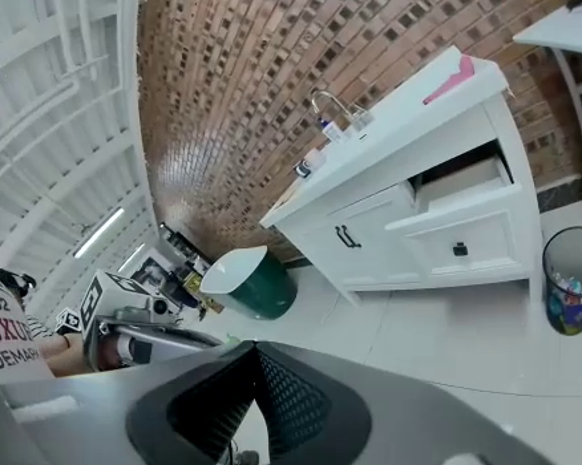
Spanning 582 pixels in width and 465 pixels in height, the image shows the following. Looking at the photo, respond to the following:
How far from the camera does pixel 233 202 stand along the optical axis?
2.140 meters

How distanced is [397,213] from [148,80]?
218.5 centimetres

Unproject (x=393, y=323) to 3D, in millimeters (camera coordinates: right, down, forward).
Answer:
(550, 463, 952)

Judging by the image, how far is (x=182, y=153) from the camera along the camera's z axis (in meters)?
1.916

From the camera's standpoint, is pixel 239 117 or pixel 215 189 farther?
pixel 215 189

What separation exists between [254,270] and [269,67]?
144.0 cm

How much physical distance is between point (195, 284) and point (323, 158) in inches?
130.33

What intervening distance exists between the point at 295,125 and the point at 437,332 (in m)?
1.292

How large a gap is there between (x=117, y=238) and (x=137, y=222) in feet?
2.363

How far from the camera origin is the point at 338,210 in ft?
2.573

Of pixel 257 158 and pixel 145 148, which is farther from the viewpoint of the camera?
pixel 145 148

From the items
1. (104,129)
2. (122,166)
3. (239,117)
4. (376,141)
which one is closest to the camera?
(376,141)

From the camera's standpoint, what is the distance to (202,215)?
114.25 inches

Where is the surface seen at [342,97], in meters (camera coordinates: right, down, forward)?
(0.266, -0.661, 0.897)

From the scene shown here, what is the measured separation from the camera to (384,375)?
0.217 ft

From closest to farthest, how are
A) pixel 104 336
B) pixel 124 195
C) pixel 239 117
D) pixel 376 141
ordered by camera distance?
pixel 104 336
pixel 376 141
pixel 239 117
pixel 124 195

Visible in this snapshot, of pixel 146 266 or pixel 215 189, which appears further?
pixel 146 266

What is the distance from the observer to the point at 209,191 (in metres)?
2.247

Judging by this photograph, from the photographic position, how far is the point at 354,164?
0.564 metres

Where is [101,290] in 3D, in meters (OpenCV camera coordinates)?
(-0.179, 0.054, 0.136)

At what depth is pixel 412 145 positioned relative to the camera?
47.1 centimetres

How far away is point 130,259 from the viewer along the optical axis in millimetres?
4453

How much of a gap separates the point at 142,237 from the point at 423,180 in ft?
19.888
